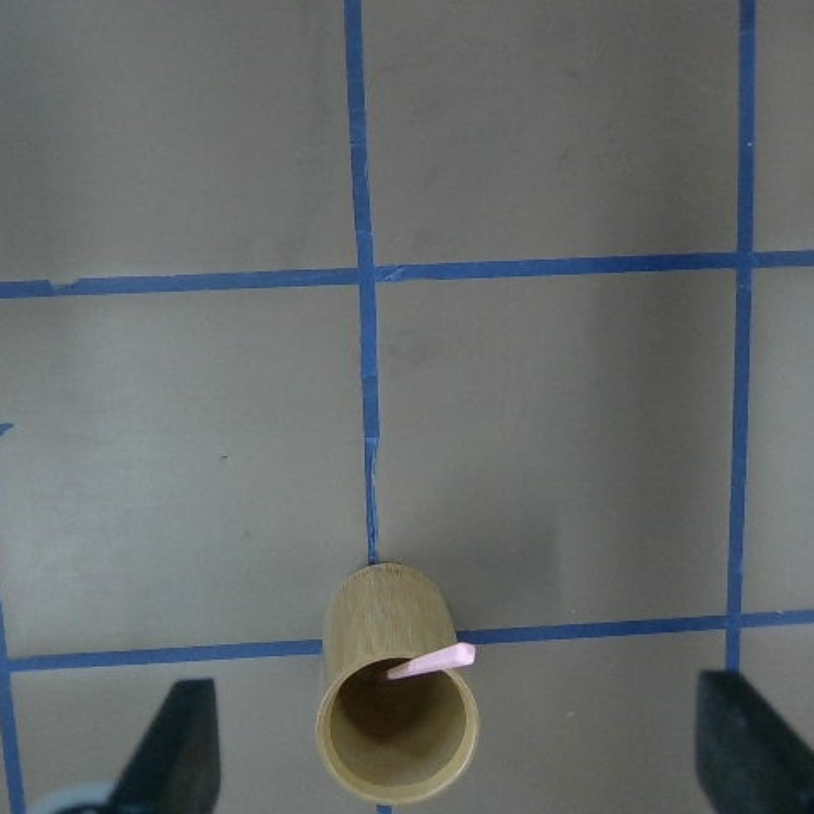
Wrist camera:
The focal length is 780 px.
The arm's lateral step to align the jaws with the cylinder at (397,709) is 1.1cm to the left.
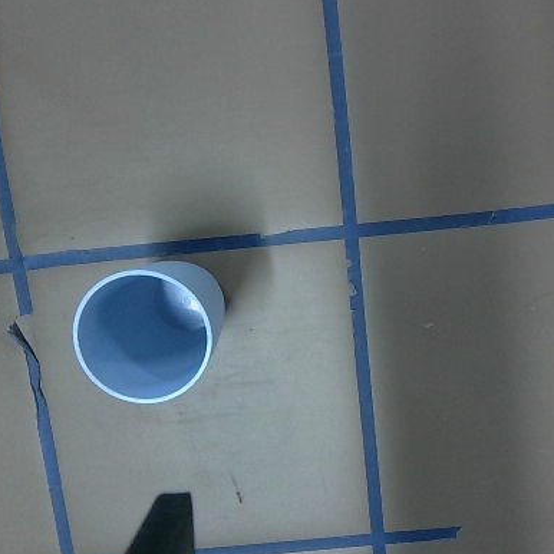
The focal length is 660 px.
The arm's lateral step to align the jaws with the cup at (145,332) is 14.7cm to the left.
